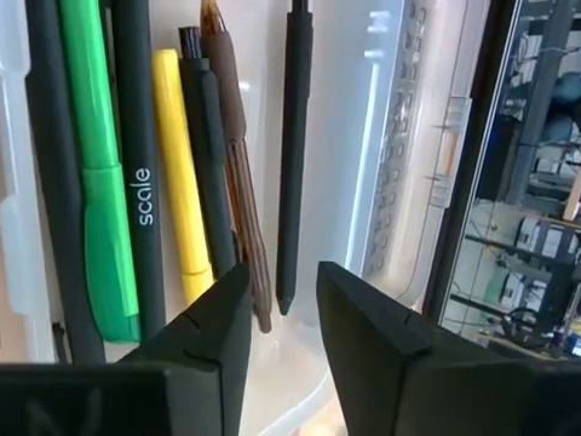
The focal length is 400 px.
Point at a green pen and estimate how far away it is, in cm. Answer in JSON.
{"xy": [108, 244], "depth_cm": 11.2}
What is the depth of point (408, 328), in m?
0.069
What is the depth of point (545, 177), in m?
2.397
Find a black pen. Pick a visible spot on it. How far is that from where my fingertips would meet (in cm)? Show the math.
Where the fingertips would meet: pixel (297, 285), depth ≈ 10.9 cm
Black pen: pixel (200, 82), depth ≈ 12.4 cm
Forward = object depth - fingertip depth = 12.4 - 10.9 = 1.5 cm
Right of the fingertips ≈ -2.9 cm
Down from the fingertips ≈ -6.1 cm
Distance = sqrt(forward^2 + right^2 + down^2) = sqrt(1.5^2 + (-2.9)^2 + (-6.1)^2) = 6.9 cm
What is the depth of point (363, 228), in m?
0.174
